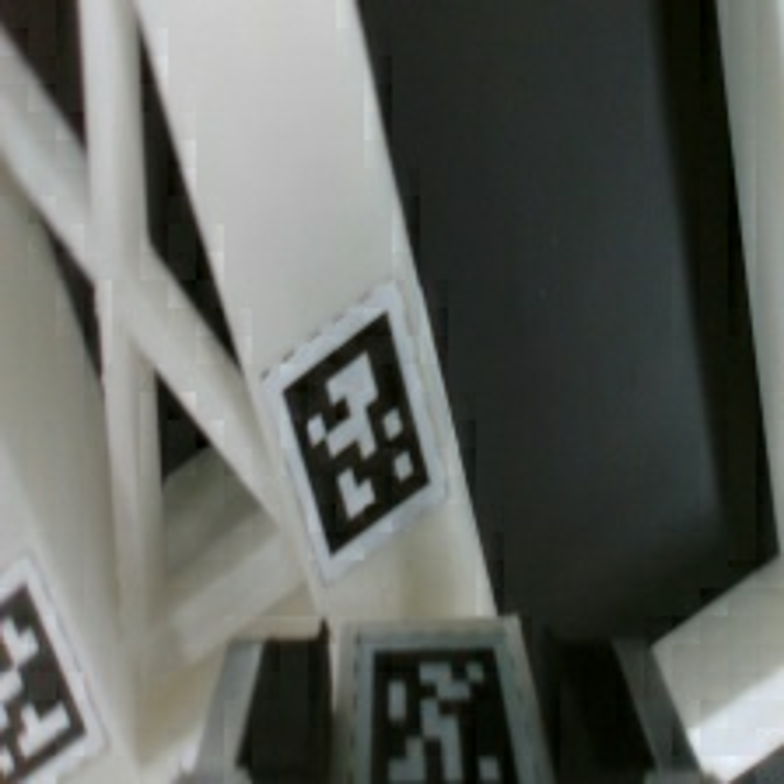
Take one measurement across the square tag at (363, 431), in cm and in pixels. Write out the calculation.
Physical span ≈ 2.6 cm
Edges: (284, 454), (426, 413)
Span in the image = √((426 − 284)² + (454 − 413)²) = 148 px
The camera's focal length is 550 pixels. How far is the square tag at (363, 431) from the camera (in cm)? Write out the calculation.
Depth = focal length × physical span / span in the image = 550 × 2.6 / 148 = 9.7 cm
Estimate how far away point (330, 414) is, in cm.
9.9
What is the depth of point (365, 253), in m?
0.093
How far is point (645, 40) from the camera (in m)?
0.184
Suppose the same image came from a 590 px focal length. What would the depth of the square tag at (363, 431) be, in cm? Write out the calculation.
Depth = focal length × physical span / span in the image = 590 × 2.6 / 148 = 10.4 cm
